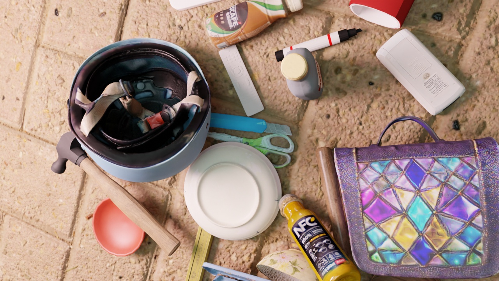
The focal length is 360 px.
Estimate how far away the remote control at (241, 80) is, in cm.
64.4
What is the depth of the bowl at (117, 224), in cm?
72.6
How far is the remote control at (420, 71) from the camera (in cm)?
55.5
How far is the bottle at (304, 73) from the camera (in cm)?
54.0
